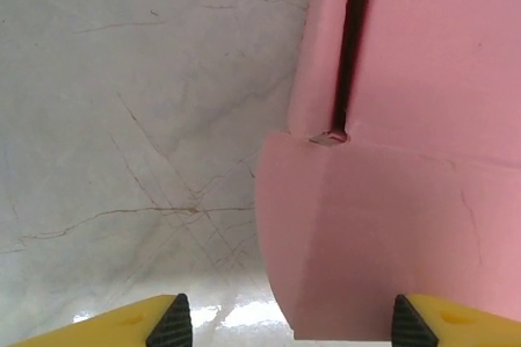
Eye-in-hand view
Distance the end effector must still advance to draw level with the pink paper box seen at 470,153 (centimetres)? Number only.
1.4
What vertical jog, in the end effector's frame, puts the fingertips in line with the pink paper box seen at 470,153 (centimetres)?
up by 3.1
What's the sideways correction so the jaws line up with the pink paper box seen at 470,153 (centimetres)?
right by 3.6
